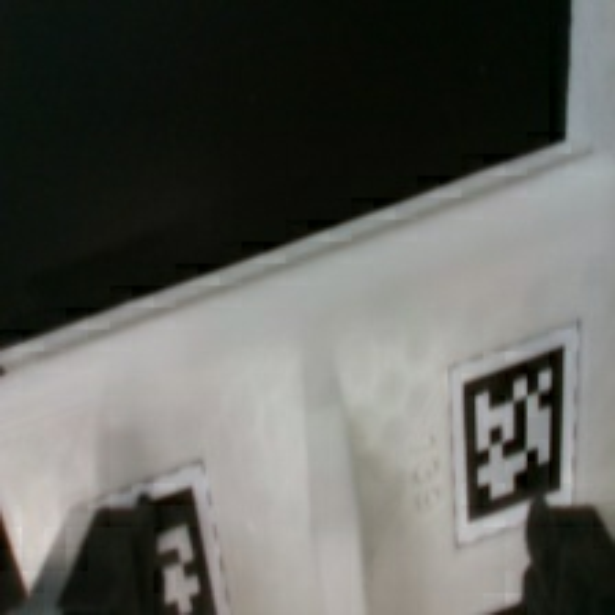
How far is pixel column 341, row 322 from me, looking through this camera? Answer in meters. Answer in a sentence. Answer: The z-distance from the camera to pixel column 341, row 322 is 0.081 meters.
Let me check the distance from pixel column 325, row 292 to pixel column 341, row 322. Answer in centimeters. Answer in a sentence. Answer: Taking depth into account, pixel column 325, row 292 and pixel column 341, row 322 are 0.5 centimeters apart.
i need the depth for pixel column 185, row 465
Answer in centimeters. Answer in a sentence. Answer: The camera sees pixel column 185, row 465 at a depth of 8.5 centimeters.
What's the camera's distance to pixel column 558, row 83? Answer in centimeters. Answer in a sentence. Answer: Looking through the camera, pixel column 558, row 83 is about 8.4 centimeters away.
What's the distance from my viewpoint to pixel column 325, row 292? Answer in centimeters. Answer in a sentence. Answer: The distance between the lens and pixel column 325, row 292 is 8.0 centimeters.
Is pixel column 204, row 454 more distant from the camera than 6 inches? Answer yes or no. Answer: No.
